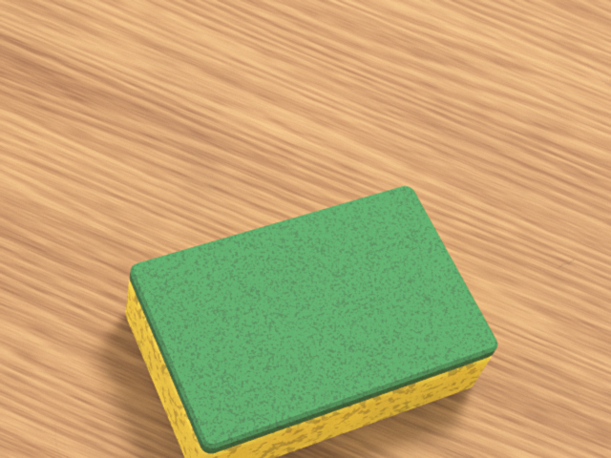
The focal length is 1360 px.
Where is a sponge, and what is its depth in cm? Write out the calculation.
Pixel: (306, 327)
Edges: (152, 379), (457, 270)
Apparent size = sqrt((457 - 152)**2 + (379 - 270)**2) = 324 px
Real size ~ 10.3 cm
Distance from the camera = focal length * real size / apparent size = 1360 * 10.3 / 324 = 43.2 cm
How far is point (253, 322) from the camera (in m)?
0.413
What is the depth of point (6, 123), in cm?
47.2
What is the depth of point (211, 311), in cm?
41.2
